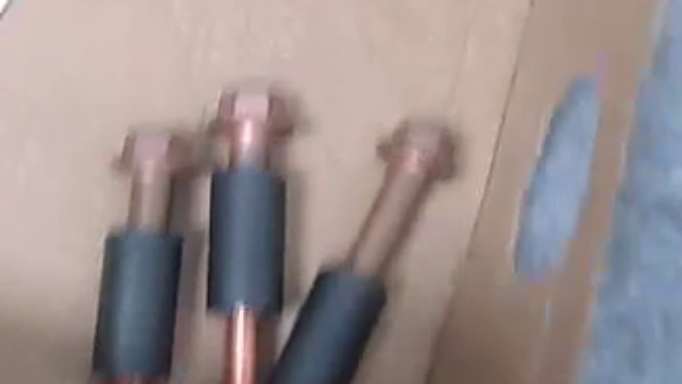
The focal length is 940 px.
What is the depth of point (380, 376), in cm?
23.4
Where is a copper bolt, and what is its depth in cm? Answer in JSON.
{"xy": [420, 150], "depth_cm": 22.5}
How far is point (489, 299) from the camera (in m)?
0.220
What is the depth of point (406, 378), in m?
0.235
